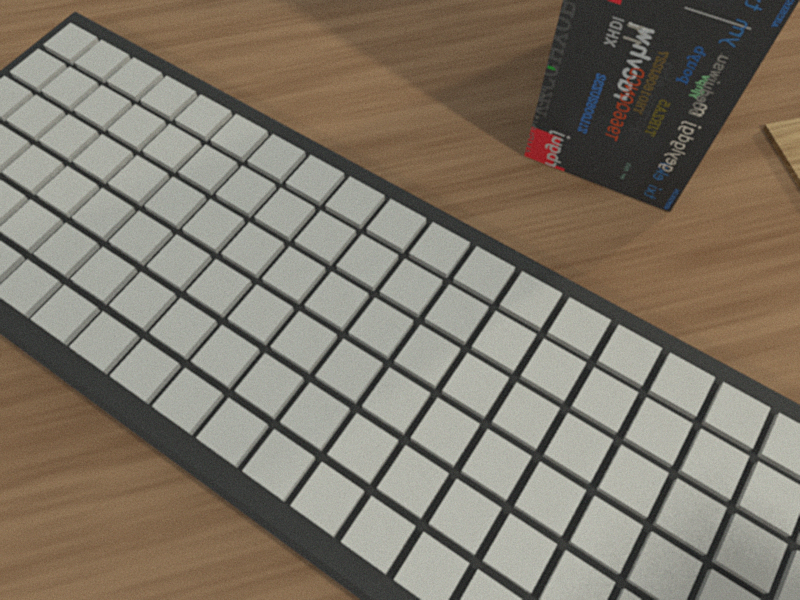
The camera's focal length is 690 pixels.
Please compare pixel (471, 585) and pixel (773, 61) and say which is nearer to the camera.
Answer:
Pixel (471, 585).
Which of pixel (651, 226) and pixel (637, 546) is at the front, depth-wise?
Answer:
Pixel (637, 546).
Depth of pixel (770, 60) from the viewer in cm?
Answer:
32 cm.
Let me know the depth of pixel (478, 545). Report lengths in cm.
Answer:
21 cm.
